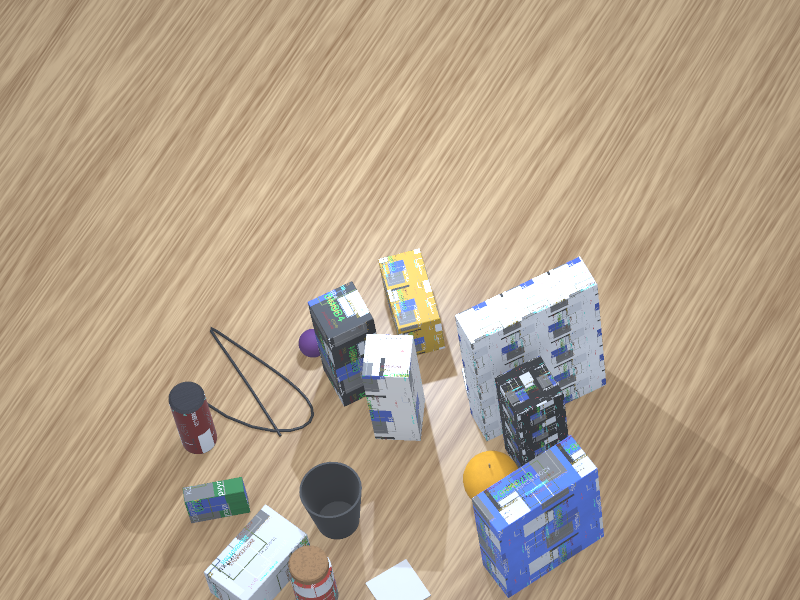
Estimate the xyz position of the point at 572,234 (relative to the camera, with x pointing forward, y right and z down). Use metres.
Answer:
(5.031, 0.260, -0.099)

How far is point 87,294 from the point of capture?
5.059 meters

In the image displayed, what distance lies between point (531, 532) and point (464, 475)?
0.655ft

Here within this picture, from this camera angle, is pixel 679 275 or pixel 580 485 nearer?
pixel 580 485

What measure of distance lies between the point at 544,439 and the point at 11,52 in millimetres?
1158

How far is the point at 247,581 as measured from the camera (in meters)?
4.715

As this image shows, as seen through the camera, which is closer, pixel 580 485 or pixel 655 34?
pixel 580 485

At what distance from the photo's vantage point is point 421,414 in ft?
15.998

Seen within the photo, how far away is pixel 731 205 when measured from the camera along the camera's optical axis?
5.030 metres

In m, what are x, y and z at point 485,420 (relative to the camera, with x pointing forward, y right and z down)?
(4.814, 0.123, 0.174)

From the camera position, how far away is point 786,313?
4928 millimetres

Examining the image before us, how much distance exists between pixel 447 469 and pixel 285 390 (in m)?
0.279

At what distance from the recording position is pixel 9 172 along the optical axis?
17.007 ft

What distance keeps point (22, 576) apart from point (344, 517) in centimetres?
48.6

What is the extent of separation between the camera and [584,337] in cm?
475.1

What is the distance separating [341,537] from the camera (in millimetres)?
4805
